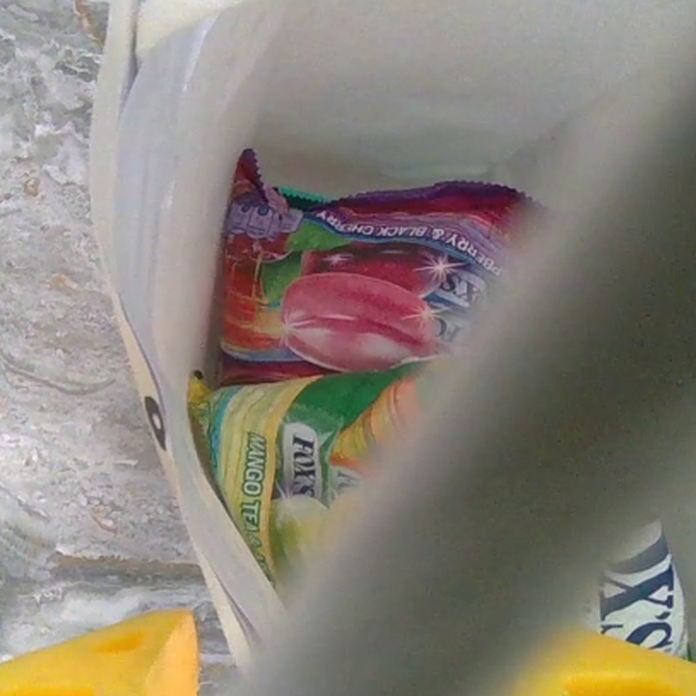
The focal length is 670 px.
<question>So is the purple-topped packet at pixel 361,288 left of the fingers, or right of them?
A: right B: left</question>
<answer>A</answer>
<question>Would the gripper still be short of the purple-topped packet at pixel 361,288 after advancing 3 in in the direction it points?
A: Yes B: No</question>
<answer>A</answer>
